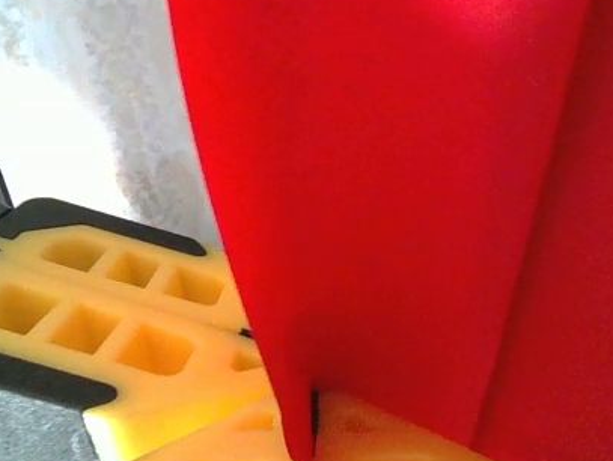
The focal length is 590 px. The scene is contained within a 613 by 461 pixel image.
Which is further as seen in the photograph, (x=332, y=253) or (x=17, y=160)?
(x=17, y=160)

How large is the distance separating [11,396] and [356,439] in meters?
0.047

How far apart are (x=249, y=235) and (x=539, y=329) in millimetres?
42

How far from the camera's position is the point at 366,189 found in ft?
0.249

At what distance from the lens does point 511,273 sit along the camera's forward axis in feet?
0.262

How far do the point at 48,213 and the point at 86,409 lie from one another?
0.053 metres

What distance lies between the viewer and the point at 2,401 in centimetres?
8.2

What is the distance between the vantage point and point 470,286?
82 mm

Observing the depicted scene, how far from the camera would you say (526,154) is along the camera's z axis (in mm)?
72

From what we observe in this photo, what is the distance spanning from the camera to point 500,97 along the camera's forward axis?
70mm

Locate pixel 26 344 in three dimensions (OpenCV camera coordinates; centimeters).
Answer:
(-4.2, 1.7, 8.9)

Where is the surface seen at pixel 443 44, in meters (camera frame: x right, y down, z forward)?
(0.016, -0.022, 0.068)

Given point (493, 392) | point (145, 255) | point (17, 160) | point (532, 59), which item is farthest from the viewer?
point (17, 160)

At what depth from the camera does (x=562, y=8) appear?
0.064 metres

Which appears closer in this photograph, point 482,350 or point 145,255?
point 482,350

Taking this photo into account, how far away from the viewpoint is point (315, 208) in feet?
0.247

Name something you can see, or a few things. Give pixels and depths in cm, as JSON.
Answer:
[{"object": "paper", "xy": [414, 119], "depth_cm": 7.2}]

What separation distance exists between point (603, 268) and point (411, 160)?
2.7cm
